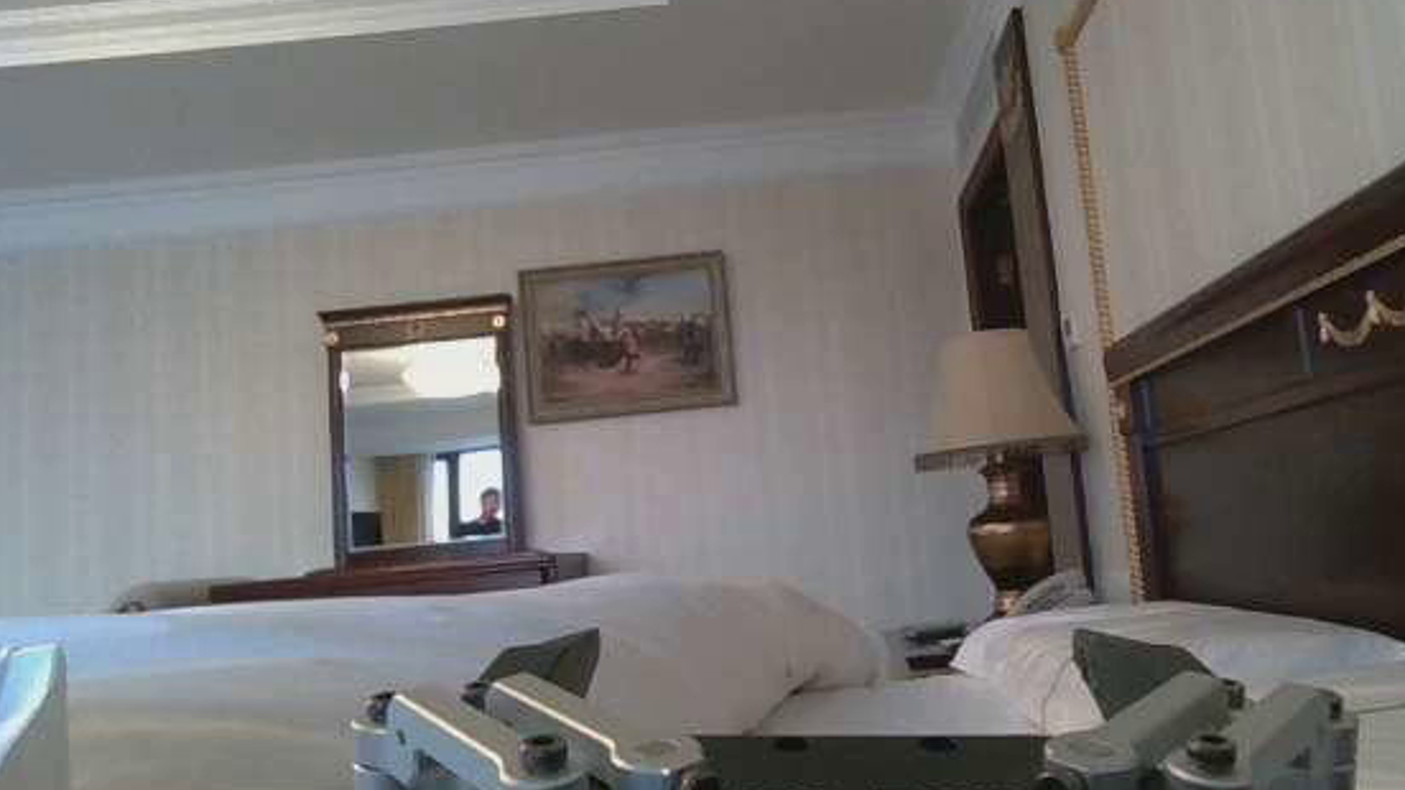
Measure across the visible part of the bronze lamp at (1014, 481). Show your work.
Actual size ≈ 60.0 cm
Edge pixels: (944, 341), (1053, 558)
Size in the image = √((1053 − 944)² + (558 − 341)²) = 243 px
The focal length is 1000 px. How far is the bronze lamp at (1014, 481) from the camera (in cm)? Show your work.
Depth = focal length × actual size ÷ size in the image = 1000 × 60.0 ÷ 243 = 246.9 cm
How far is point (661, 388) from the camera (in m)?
3.792
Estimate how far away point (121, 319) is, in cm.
383.6
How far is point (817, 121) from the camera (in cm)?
386.0
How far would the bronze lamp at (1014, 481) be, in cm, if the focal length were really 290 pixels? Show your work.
Depth = focal length × actual size ÷ size in the image = 290 × 60.0 ÷ 243 = 71.6 cm
